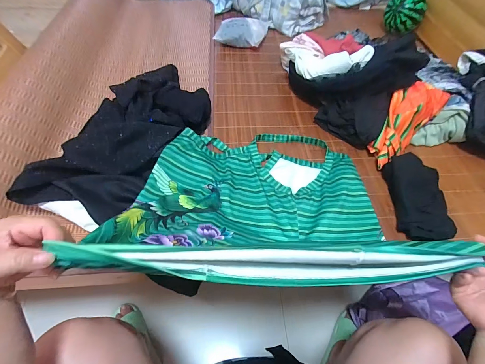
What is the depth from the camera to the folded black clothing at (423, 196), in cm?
53.8
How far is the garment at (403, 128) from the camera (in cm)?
63.2
